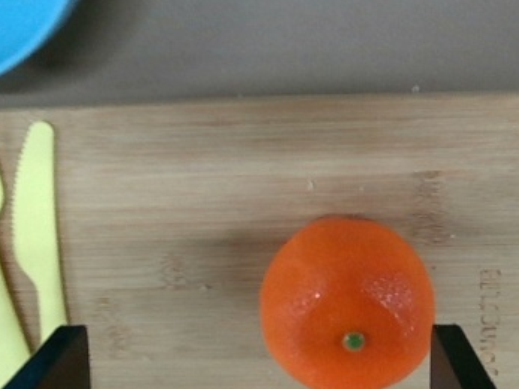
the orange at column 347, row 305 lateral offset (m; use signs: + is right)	0.029
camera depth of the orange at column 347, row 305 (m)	0.221
